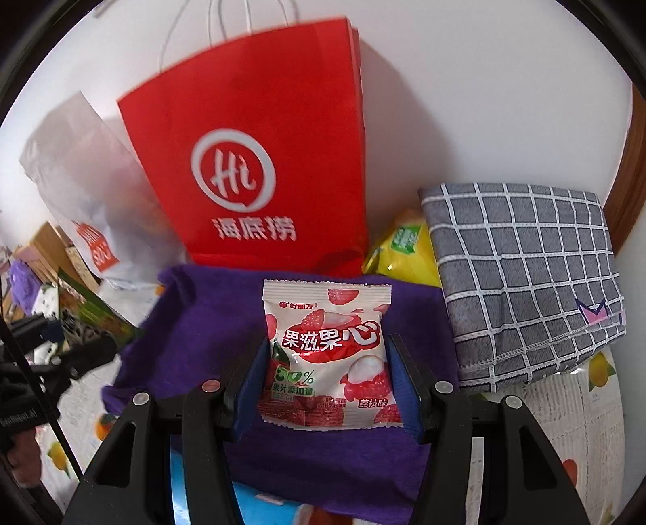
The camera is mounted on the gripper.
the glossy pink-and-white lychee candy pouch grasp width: 5 centimetres
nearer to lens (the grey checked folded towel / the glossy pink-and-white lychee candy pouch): the glossy pink-and-white lychee candy pouch
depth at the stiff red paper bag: 17 centimetres
